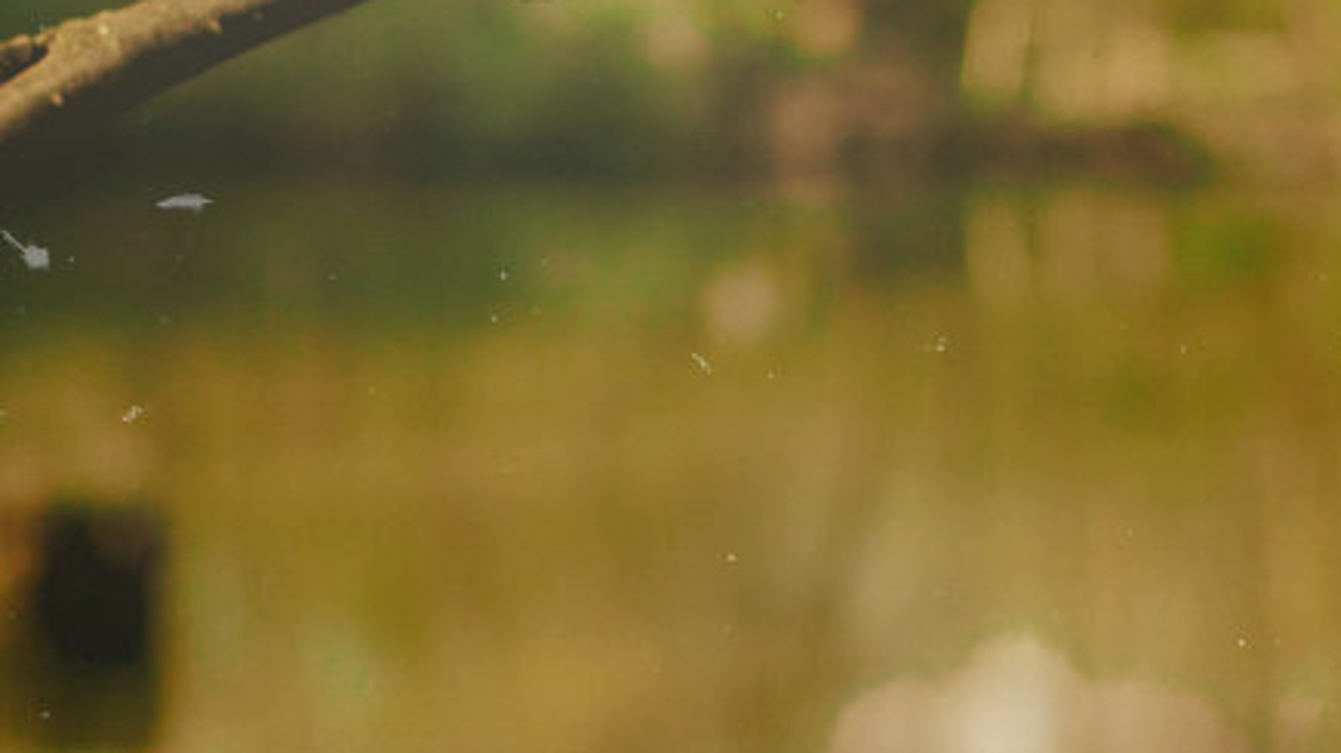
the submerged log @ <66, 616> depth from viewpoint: 9.1 ft.
